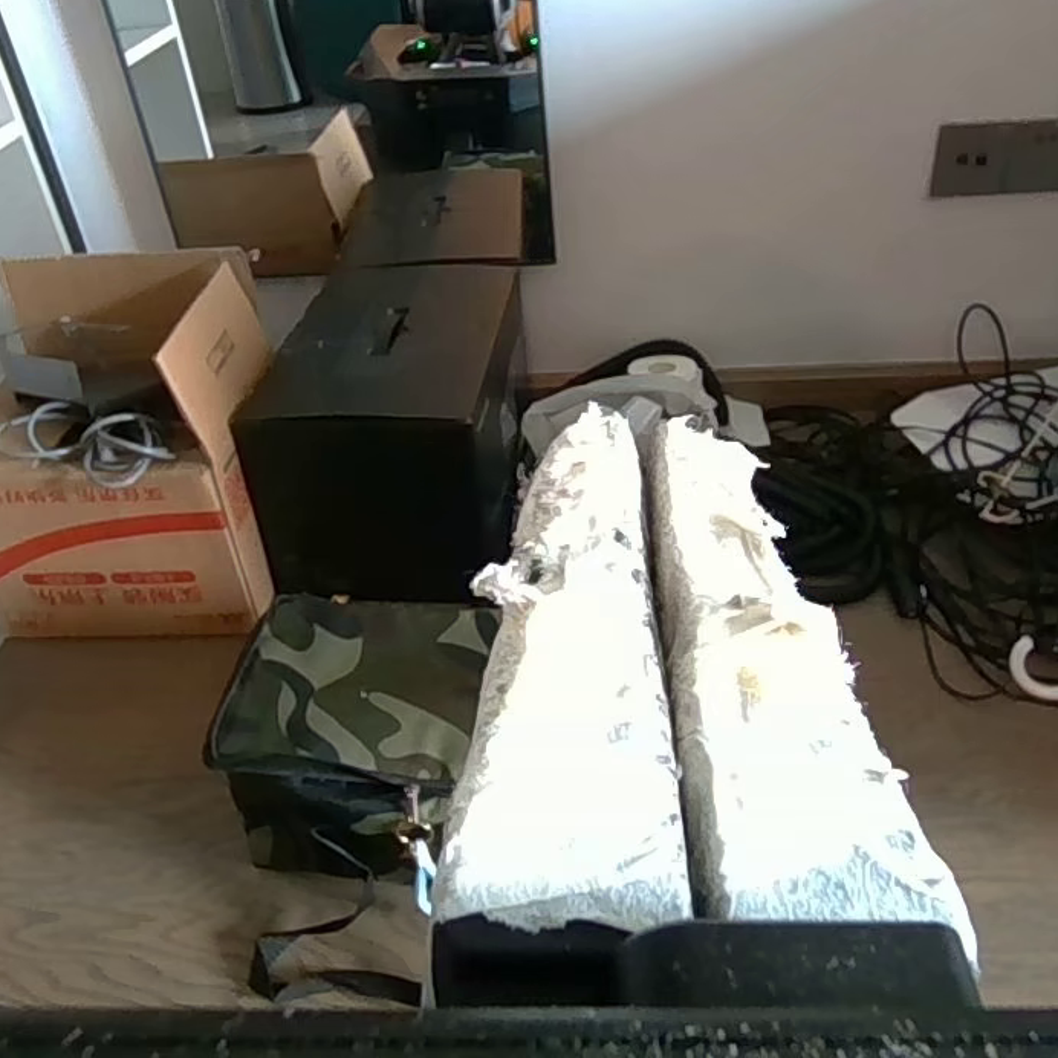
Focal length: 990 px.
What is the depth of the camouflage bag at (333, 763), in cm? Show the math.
Physical span: about 23.6 cm
Edges: (308, 871), (371, 603)
Apparent span = sqrt((371 - 308)^2 + (871 - 603)^2) = 275 px
Distance from the camera = focal length * physical span / apparent span = 990 * 23.6 / 275 = 85.0 cm
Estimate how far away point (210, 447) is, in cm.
100.1
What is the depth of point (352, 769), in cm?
76.1
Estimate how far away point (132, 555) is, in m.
1.059
